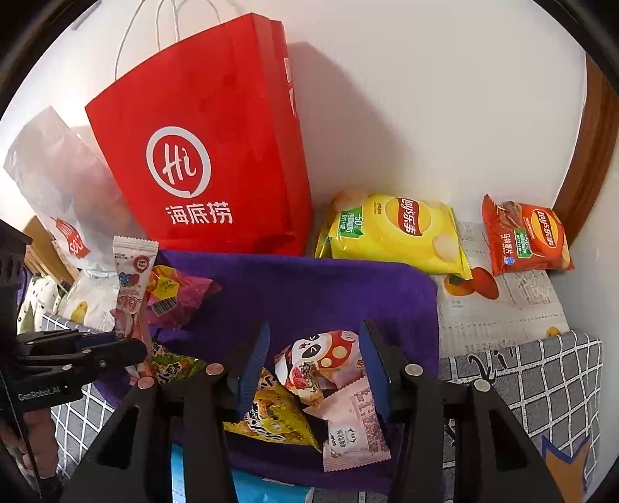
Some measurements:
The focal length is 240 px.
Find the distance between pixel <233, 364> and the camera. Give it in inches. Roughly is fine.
Maybe 3 in.
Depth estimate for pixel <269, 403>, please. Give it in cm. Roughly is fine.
It's about 13 cm away.
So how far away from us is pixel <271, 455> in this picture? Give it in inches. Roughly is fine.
It's about 6 in away.
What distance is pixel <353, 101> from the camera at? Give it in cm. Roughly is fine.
About 23 cm from the camera.
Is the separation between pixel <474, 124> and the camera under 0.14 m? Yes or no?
no
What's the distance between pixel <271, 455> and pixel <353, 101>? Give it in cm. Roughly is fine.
Looks like 36 cm.
